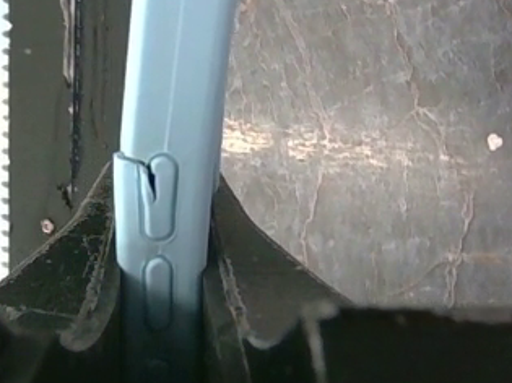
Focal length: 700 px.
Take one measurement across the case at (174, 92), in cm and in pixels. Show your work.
Physical size ≈ 1.2 cm
Edge pixels: (124, 88), (224, 97)
Apparent size = sqrt((224 - 124)^2 + (97 - 88)^2) = 100 px
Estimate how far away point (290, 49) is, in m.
0.356
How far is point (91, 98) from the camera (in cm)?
42.0
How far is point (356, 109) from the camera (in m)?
0.341
